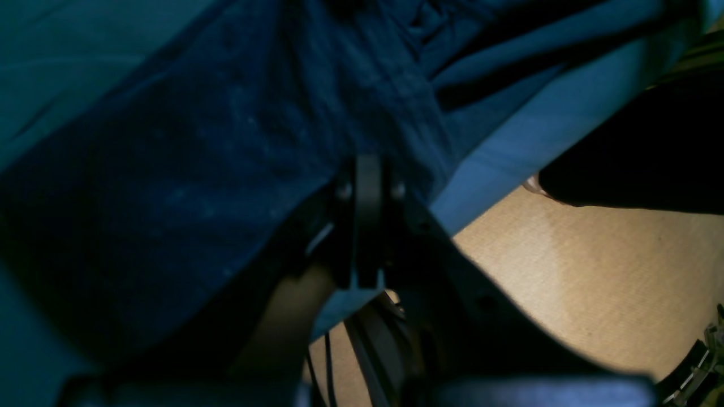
Q1. How far is the spot at [521, 277] to the spot at [73, 136]? Answer in cm.
A1. 122.1 centimeters

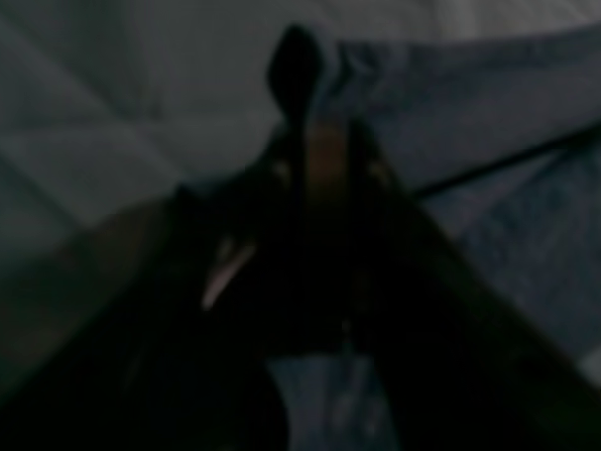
Q2. How far is the spot at [146, 234] to the spot at [117, 210]? Answer in cm.
A2. 1.2 centimeters

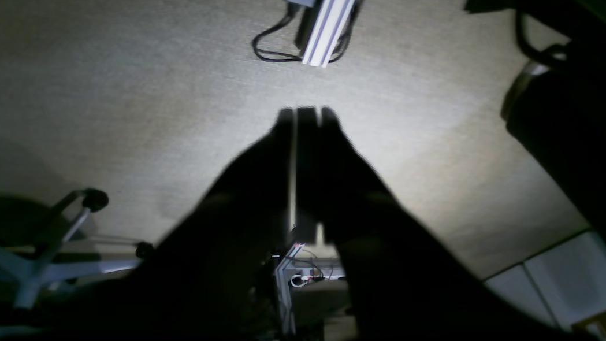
Q3. How far is the spot at [79, 238] to the spot at [13, 56]? Answer in cm.
A3. 81.3 centimeters

